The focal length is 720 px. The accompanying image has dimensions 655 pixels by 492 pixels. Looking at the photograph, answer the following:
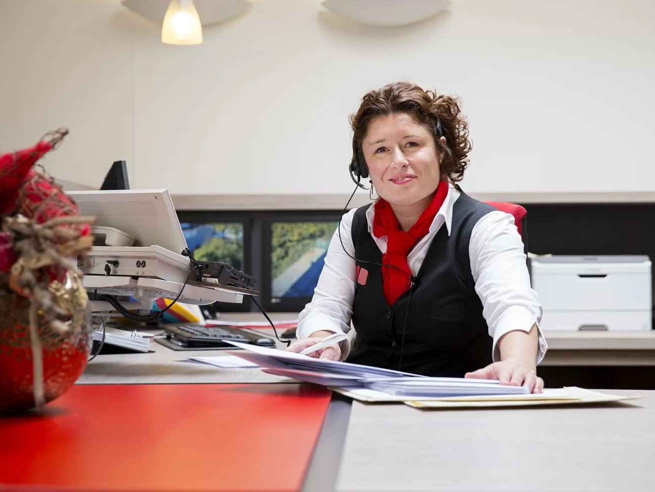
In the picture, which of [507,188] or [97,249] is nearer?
[97,249]

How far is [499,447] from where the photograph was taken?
650 millimetres

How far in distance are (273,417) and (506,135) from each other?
7.53 ft

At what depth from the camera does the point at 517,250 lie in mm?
1451

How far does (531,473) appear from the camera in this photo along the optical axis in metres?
0.57

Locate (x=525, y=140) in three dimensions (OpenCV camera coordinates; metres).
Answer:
(0.79, -0.42, 2.87)

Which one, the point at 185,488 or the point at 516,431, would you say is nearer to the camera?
the point at 185,488

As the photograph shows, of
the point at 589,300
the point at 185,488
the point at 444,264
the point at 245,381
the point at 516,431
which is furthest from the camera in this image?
the point at 589,300

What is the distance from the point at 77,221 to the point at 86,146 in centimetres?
247

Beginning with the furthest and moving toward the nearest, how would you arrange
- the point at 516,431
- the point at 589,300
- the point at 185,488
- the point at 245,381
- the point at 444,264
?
the point at 589,300 → the point at 444,264 → the point at 245,381 → the point at 516,431 → the point at 185,488

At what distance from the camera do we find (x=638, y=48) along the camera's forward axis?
2.83m

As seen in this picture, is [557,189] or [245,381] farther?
[557,189]

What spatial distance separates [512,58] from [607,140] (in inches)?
19.6

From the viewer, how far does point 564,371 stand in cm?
295

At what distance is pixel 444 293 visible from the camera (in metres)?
1.55

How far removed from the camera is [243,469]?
597 mm

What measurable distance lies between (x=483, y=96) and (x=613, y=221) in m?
0.77

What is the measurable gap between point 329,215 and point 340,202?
0.39 feet

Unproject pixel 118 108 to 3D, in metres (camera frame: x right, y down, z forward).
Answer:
(-0.86, -0.57, 2.97)

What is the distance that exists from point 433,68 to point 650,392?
2.15 metres

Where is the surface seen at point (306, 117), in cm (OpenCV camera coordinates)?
(-8, -52, 294)

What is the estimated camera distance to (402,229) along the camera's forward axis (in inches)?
66.8

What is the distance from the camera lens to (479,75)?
2894 mm
